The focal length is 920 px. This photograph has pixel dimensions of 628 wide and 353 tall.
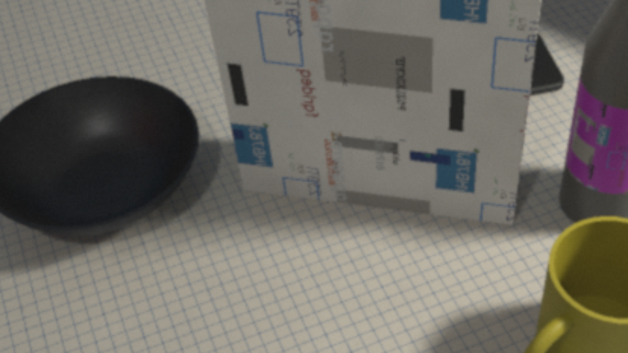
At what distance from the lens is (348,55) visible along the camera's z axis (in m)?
0.57

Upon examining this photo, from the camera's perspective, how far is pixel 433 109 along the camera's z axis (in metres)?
0.58

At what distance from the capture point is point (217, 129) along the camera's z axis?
0.73 meters

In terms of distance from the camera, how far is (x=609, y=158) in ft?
1.90

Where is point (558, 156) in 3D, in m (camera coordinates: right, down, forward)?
(0.185, -0.015, 0.684)

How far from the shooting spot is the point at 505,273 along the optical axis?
613 mm

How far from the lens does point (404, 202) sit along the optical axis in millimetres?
651

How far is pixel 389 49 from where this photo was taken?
1.823ft

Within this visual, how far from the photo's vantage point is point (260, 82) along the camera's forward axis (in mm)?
602

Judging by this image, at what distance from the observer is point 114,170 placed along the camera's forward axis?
2.313 ft

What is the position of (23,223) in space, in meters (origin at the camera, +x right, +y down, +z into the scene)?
(-0.188, 0.031, 0.624)
